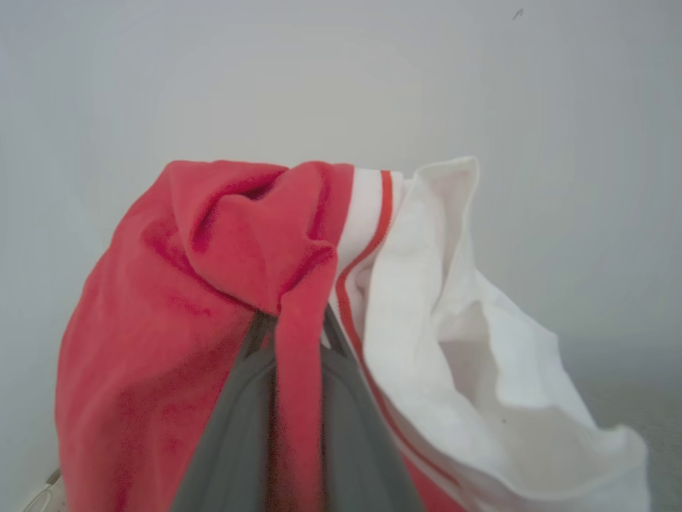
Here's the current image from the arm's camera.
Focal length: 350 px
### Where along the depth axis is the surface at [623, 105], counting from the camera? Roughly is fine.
31 centimeters

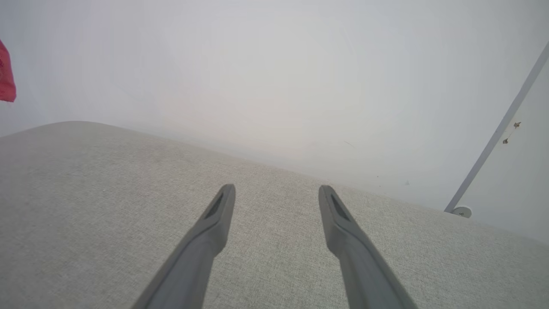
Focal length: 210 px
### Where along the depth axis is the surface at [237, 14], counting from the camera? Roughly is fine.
41 centimeters

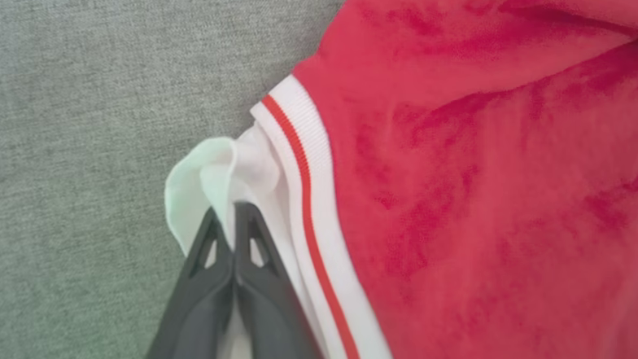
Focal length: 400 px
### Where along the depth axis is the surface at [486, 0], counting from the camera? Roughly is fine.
18 centimeters

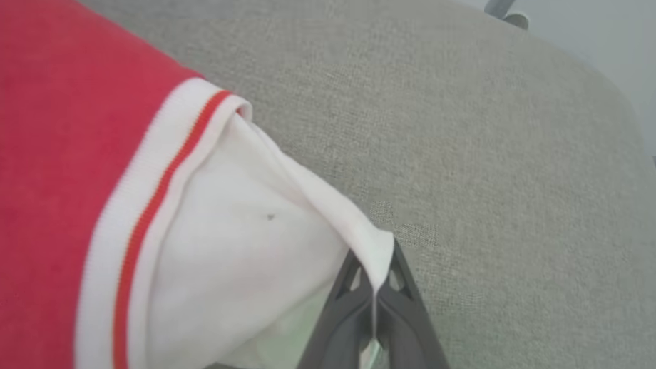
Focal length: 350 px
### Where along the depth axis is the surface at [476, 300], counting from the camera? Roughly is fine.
17 centimeters

